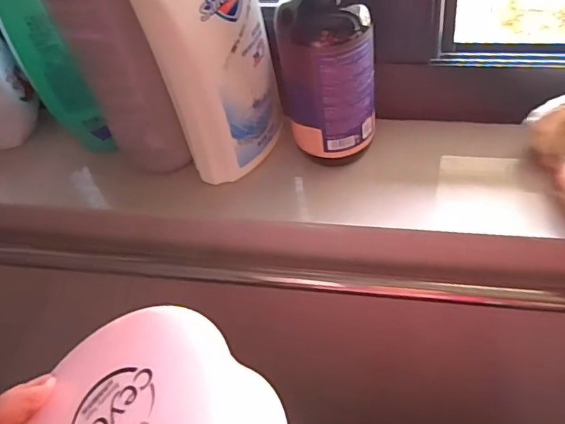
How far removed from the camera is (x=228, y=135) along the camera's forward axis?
371 mm

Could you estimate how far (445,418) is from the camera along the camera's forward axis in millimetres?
1229

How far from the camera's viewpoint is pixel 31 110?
475 mm

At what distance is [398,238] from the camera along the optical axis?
17.32 inches

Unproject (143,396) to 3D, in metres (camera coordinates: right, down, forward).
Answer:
(-0.059, 0.078, 0.235)

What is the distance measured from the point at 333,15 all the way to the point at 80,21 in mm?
170

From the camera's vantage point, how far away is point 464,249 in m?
0.418

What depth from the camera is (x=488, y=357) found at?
1.160 meters

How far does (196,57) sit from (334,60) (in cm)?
9.2

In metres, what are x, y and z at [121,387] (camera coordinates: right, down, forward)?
(-0.070, 0.076, 0.240)

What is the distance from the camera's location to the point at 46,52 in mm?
377

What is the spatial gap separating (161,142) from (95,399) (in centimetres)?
21.0

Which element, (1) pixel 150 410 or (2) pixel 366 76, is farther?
(2) pixel 366 76

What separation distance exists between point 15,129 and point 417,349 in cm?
114.7

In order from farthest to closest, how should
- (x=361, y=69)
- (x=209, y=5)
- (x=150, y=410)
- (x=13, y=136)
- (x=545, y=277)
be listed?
(x=13, y=136), (x=545, y=277), (x=361, y=69), (x=209, y=5), (x=150, y=410)

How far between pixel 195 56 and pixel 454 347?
112.6cm

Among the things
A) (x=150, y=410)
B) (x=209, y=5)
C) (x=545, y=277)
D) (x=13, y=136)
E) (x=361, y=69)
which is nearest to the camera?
(x=150, y=410)

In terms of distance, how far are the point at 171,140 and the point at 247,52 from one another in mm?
99

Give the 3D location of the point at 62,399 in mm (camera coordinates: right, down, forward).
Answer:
(-99, 83, 251)

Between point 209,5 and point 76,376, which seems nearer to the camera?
point 76,376

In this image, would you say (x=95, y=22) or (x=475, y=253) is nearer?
(x=95, y=22)

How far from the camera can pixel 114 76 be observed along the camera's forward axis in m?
0.361

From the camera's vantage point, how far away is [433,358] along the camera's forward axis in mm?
1293
